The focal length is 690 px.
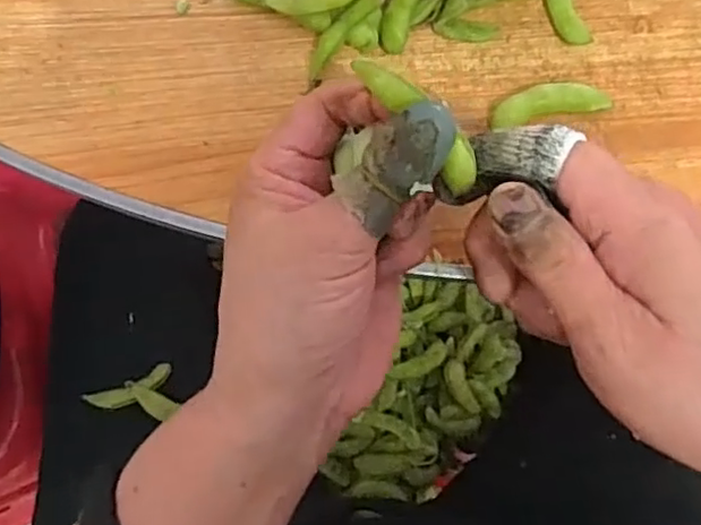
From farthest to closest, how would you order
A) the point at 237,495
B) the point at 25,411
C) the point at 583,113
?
the point at 25,411 > the point at 583,113 > the point at 237,495

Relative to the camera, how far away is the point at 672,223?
0.214m

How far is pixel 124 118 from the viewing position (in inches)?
11.69

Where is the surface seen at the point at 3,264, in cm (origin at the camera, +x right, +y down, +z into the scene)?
(-29.0, -0.1, 56.4)

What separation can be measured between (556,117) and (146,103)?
18.7 cm

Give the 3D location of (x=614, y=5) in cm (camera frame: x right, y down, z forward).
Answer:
(12.5, -12.3, 31.9)

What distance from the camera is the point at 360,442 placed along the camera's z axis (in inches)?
20.16

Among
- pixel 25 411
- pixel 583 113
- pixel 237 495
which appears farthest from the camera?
pixel 25 411

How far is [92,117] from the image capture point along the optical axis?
29.6cm

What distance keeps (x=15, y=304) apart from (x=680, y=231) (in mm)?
512

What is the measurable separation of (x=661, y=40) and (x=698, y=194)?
0.240ft

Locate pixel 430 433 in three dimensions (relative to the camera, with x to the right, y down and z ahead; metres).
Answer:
(0.054, 0.115, 0.519)

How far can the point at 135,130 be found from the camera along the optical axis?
297 mm

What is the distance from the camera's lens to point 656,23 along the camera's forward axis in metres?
0.319

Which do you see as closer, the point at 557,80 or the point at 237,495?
the point at 237,495

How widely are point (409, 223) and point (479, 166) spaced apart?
1.25 inches

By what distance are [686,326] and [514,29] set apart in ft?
0.543

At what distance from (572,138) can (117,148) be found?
0.619 feet

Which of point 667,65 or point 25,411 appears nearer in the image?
point 667,65

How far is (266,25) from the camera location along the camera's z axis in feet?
1.009

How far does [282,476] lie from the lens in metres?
0.249

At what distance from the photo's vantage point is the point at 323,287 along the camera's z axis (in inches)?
8.84
